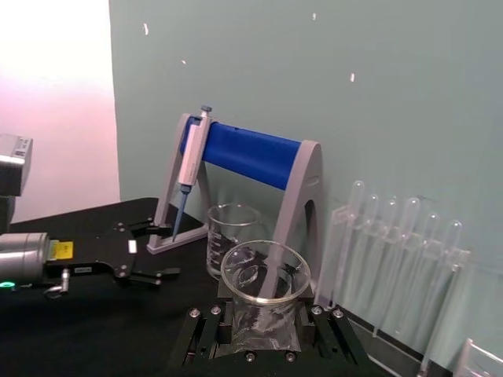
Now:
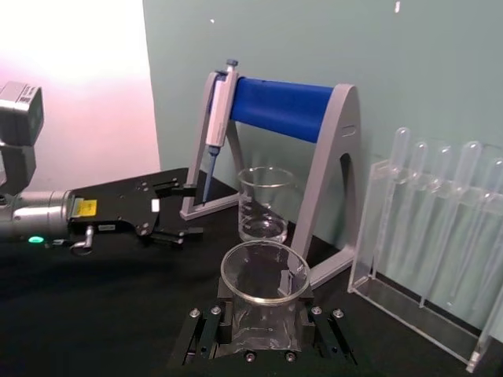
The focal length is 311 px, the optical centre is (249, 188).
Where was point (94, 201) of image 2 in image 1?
[70, 243]
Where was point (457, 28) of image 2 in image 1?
[399, 103]
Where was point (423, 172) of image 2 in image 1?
[375, 219]
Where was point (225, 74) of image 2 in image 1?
[200, 119]
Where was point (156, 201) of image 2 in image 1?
[133, 242]
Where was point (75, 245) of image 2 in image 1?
[51, 289]
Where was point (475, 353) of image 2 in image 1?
[419, 376]
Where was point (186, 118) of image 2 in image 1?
[152, 150]
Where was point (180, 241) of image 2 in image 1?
[158, 282]
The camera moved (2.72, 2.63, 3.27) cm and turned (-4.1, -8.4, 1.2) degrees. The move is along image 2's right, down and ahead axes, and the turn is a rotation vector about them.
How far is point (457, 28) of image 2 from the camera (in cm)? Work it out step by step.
Match in image 1: (399, 103)
Lens distortion: small
With the camera's turn undone = (399, 103) rotated by (4.1, 8.4, -1.2) degrees = (462, 66)
Parallax in y = 66 - 28 = 38 px
Pixels from centre = 66 - 188 = -122 px
Depth = (focal length * move down - pixels from centre * move ahead) / parallax = (311 * 2.63 - (-122) * 3.27) / 38 = (817.93 - (-398.94)) / 38 = 1216.87 / 38 = 32.0 cm
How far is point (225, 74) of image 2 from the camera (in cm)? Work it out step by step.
Match in image 1: (200, 119)
Lens distortion: small
With the camera's turn undone = (200, 119) rotated by (4.1, 8.4, -1.2) degrees = (244, 97)
Parallax in y = 97 - 74 = 23 px
Pixels from centre = 97 - 188 = -91 px
Depth = (focal length * move down - pixels from centre * move ahead) / parallax = (311 * 2.63 - (-91) * 3.27) / 23 = (817.93 - (-297.57)) / 23 = 1115.5 / 23 = 48.5 cm
